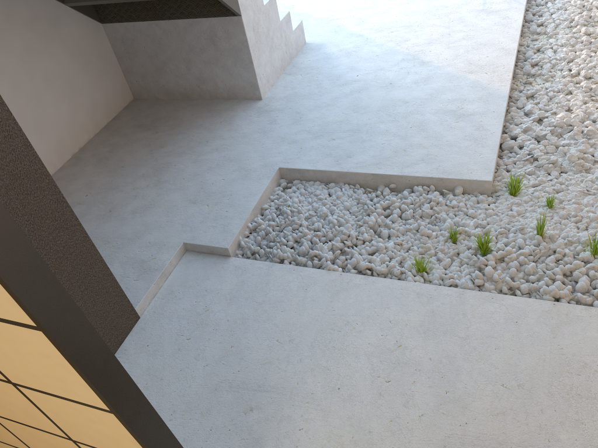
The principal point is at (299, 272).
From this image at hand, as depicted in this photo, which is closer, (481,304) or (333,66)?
(481,304)

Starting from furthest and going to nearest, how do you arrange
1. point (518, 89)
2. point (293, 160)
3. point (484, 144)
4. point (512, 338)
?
point (518, 89)
point (293, 160)
point (484, 144)
point (512, 338)

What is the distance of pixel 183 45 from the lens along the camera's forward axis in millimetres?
3595

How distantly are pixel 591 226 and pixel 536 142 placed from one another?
708mm

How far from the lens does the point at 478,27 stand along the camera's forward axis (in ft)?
12.7

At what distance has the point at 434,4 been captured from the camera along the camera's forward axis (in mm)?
4337

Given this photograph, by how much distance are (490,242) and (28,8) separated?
3.05 m

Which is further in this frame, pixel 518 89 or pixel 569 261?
pixel 518 89

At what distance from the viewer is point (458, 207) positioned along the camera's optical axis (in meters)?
2.64

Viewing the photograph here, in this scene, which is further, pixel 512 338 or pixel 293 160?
pixel 293 160

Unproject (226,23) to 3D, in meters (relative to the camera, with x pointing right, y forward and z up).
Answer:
(-0.47, 3.36, 1.63)

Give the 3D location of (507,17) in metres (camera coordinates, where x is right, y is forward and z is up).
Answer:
(1.59, 3.92, 1.94)

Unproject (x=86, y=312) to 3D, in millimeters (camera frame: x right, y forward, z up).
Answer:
(-886, 2151, -168)

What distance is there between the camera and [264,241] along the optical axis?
2747 mm

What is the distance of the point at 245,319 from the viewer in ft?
7.70

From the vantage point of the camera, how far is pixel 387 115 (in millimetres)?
3240

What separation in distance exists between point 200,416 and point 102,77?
9.39 ft

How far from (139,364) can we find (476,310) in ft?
4.83

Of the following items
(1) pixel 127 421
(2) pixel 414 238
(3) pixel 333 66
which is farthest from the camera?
(3) pixel 333 66

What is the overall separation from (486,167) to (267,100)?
170 centimetres

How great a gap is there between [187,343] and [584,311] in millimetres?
1666

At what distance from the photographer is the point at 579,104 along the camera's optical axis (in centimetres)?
307

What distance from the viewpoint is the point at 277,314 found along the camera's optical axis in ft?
7.66
